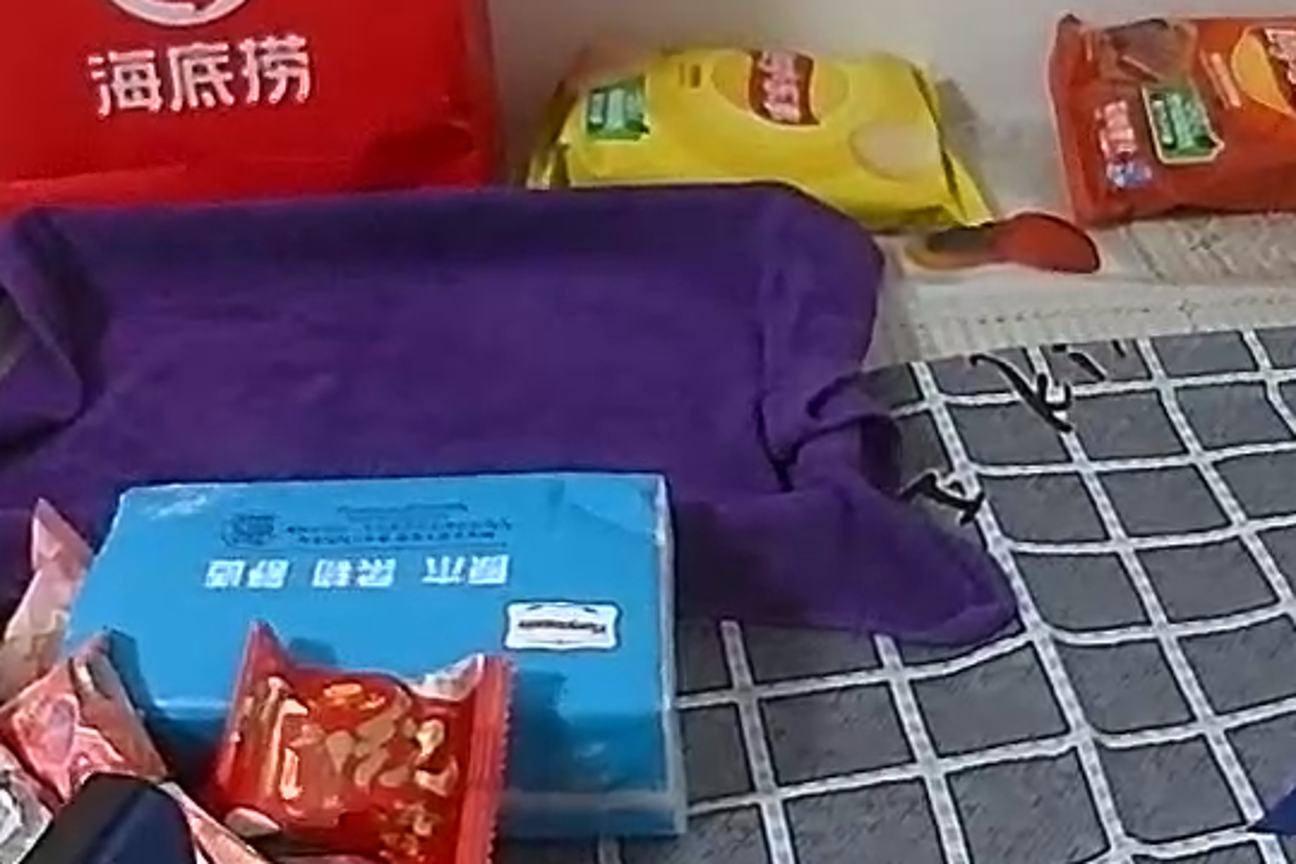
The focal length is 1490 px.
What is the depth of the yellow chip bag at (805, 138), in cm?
63.1
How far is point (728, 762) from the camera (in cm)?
38.5
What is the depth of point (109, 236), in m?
0.57
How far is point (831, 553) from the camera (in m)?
0.42
